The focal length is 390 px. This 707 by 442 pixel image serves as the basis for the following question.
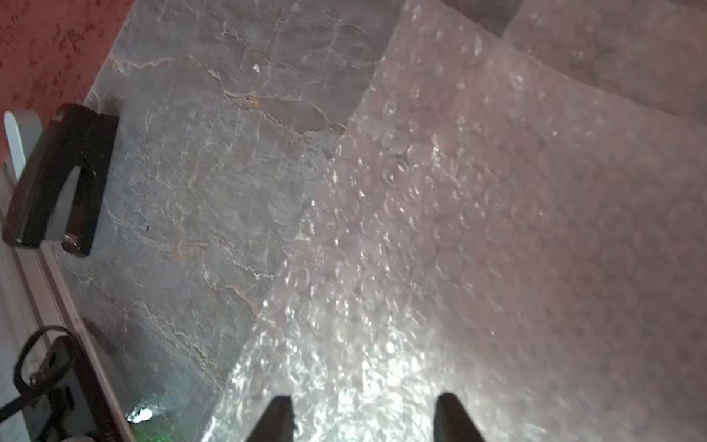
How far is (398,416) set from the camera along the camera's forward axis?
0.567 feet

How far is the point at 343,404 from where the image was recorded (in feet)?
0.61

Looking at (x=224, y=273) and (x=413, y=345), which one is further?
(x=224, y=273)

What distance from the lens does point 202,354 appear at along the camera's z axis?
9.24 inches

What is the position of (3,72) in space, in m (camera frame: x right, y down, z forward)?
(-0.316, -0.125, 0.352)

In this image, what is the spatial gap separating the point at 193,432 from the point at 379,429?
0.12 metres

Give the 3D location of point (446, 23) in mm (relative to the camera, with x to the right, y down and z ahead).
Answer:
(43, -86, 179)

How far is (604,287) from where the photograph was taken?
138 mm

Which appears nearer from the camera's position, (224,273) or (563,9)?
(563,9)

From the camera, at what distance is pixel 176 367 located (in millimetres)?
245

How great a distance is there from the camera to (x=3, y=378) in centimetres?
34.4

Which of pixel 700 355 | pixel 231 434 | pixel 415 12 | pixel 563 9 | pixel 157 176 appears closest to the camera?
pixel 700 355

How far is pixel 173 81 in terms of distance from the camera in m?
0.28

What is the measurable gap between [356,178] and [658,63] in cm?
12.5

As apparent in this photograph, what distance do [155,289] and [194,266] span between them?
0.04 metres

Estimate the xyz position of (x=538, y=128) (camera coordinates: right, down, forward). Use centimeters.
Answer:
(7.3, -3.4, 15.3)

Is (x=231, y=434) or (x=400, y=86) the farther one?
(x=231, y=434)

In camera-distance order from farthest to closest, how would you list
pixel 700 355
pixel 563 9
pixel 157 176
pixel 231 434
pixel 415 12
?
pixel 157 176, pixel 231 434, pixel 415 12, pixel 563 9, pixel 700 355

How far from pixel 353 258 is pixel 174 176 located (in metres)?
0.15

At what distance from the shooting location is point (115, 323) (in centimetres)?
28.1

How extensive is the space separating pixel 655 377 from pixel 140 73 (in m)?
0.35

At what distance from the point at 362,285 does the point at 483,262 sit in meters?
0.06

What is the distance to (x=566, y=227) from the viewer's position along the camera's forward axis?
0.15 meters
